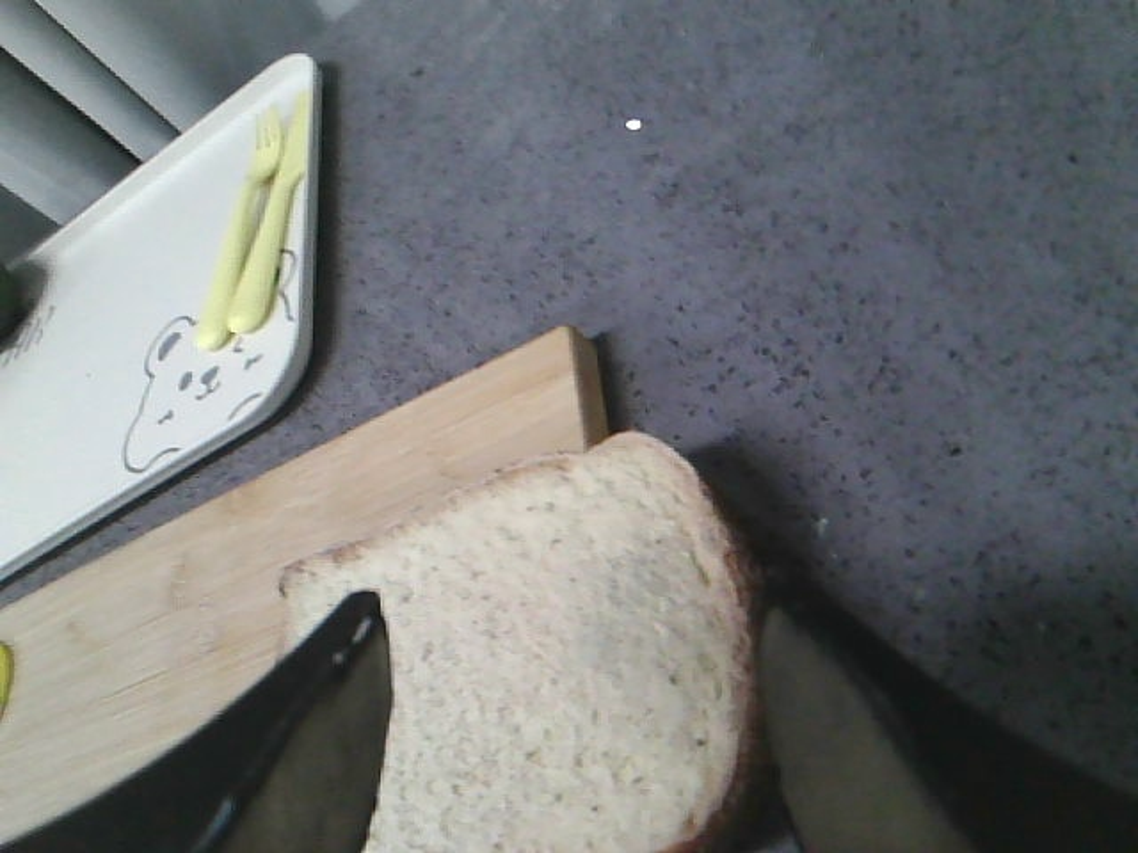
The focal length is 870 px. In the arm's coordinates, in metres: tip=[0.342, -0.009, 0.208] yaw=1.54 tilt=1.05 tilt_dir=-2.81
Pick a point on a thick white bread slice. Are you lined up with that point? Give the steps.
Thick white bread slice: at (566, 608)
Spot straight below the gripper: (837, 774)
Gap right in the picture ~ -0.047 m
Gap up in the picture ~ 0.037 m
Picture right, in the arm's axes = (cos(yaw), sin(yaw)) = (cos(1.54), sin(1.54)) = (0.031, 1.000)
Picture up, in the arm's axes = (-sin(yaw), cos(yaw)) = (-1.000, 0.031)
Move = gap right * picture right + gap up * picture up = -0.047 * (0.031, 1.000) + 0.037 * (-1.000, 0.031) = (-0.038, -0.046) m
Target = tip + move = (0.342, -0.009) + (-0.038, -0.046) = (0.304, -0.055) m
Distance to move = sqrt((-0.038)**2 + (-0.046)**2) = 0.060 m
Lined up (within 0.02 m)? 0.060 >= 0.02, so no
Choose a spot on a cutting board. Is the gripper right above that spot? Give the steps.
Cutting board: at (139, 644)
Spot straight below the gripper: (837, 774)
Gap right in the picture ~ -0.238 m
Gap up in the picture ~ 0.069 m
Picture right, in the arm's axes = (cos(yaw), sin(yaw)) = (cos(1.54), sin(1.54)) = (0.031, 1.000)
Picture up, in the arm's axes = (-sin(yaw), cos(yaw)) = (-1.000, 0.031)
Move = gap right * picture right + gap up * picture up = -0.238 * (0.031, 1.000) + 0.069 * (-1.000, 0.031) = (-0.076, -0.236) m
Target = tip + move = (0.342, -0.009) + (-0.076, -0.236) = (0.266, -0.245) m
Distance to move = sqrt((-0.076)**2 + (-0.236)**2) = 0.248 m
Lined up (within 0.02 m)? 0.248 >= 0.02, so no
